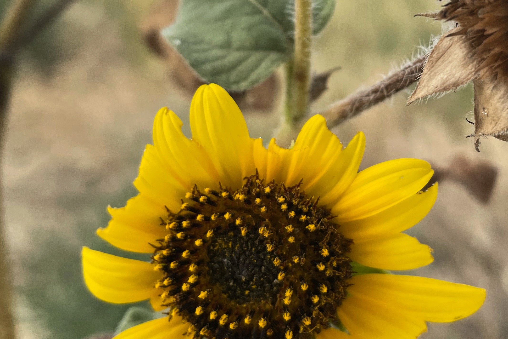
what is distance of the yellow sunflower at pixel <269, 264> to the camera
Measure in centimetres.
16.2 cm

